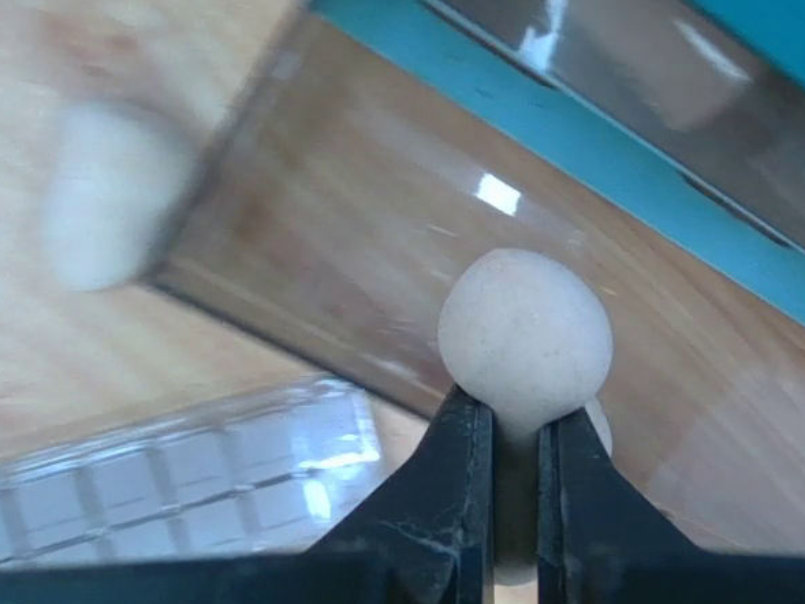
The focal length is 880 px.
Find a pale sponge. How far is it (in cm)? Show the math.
Location: (123, 160)
Edge pixels: (102, 289), (135, 106)
Size in pixels = sqrt((135 - 102)^2 + (289 - 106)^2) = 186 px
True size: about 5.2 cm
Distance from the camera = focal length * true size / size in pixels = 880 * 5.2 / 186 = 24.6 cm
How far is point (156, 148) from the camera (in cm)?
24.3
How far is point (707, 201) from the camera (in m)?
0.33
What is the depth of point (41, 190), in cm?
25.9
